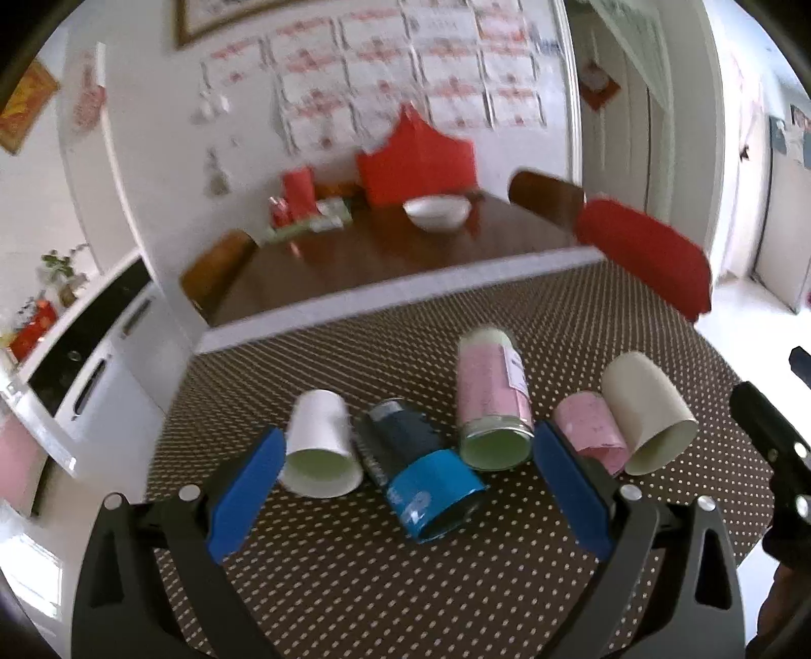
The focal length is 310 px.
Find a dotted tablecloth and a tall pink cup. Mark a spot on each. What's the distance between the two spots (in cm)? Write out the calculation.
Dotted tablecloth: at (355, 582), depth ≈ 18.1 cm
Tall pink cup: at (492, 400), depth ≈ 22.7 cm
Gap in the image plane ≈ 17.2 cm
Depth gap = 22.7 − 18.1 = 4.6 cm
Distance = √(gap in the image plane² + depth gap²) = √(17.2² + 4.6²) = 17.8 cm
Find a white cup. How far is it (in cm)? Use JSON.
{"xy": [320, 447], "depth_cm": 21.2}
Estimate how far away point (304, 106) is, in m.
0.82
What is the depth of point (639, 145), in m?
1.19
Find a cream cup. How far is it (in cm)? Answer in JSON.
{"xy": [646, 411], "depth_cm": 18.5}
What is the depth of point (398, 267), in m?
0.56
